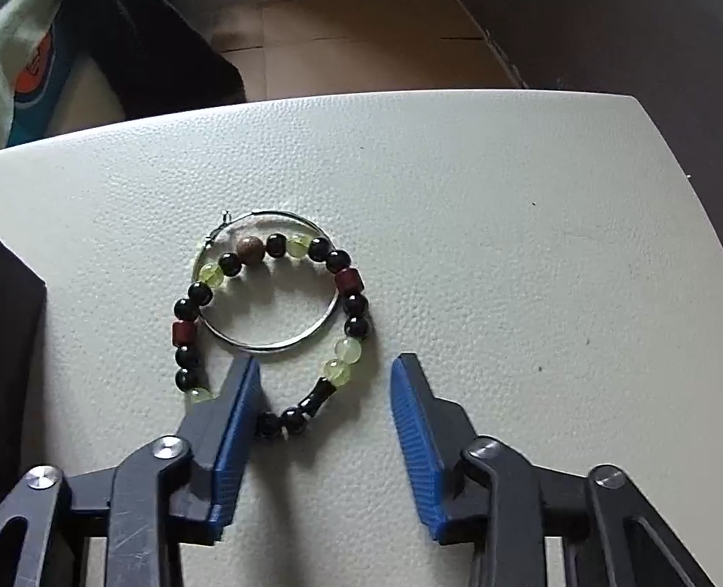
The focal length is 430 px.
The camera is separated from the point at column 540, row 115 by 7.0 inches.
As the crow flies, the point at column 298, row 305 to the point at column 457, row 418 is 2.5 inches.
From the look of it, the point at column 3, row 453 is 3.8 inches from the camera.
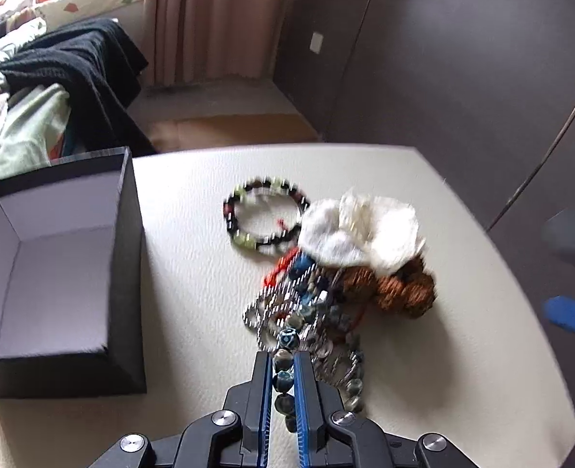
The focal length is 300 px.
The camera is separated from the point at column 378, row 136 by 33.8 inches.
As the crow flies, the point at column 341, row 465 to the point at column 515, row 137 is 25.7 inches.
From the look of it, the point at column 341, row 465 is 2.3 inches from the camera.
